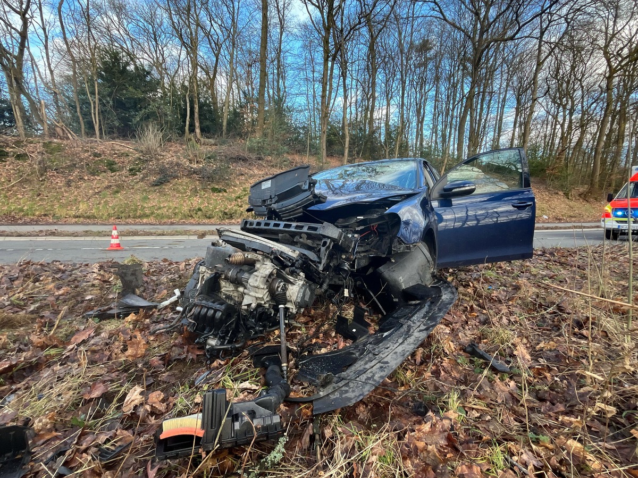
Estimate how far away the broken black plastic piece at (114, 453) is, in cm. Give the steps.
Endpoints: (98, 450), (131, 444)
Real size ≈ 18.2 cm
Size in the image = √((131 - 98)² + (450 - 444)²) = 34 px
Focal length ≈ 310 px
Distance from the camera = focal length × real size / size in the image = 310 × 18.2 / 34 = 165.9 cm
